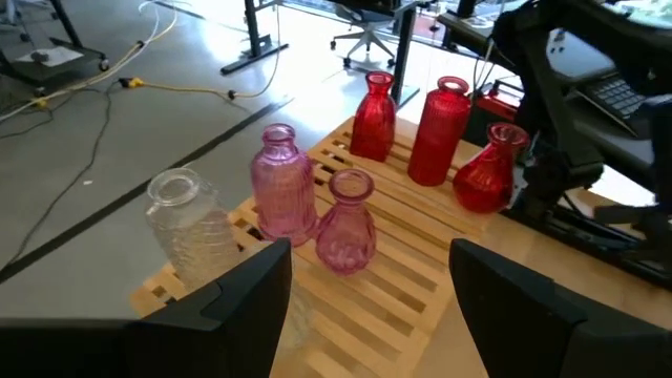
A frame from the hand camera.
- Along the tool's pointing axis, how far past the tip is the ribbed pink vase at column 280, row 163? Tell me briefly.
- Roughly 198 mm.
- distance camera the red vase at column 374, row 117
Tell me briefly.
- Somewhere near 441 mm.
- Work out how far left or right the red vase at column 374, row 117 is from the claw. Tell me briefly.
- 34 mm right or so.
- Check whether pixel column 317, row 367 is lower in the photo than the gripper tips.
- Yes.
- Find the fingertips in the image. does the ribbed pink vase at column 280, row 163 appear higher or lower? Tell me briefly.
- In the image, the ribbed pink vase at column 280, row 163 appears higher than the fingertips.
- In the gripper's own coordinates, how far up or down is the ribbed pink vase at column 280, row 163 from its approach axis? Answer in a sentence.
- Move 24 mm down.
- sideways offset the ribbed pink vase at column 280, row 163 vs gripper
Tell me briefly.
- Probably 63 mm left.
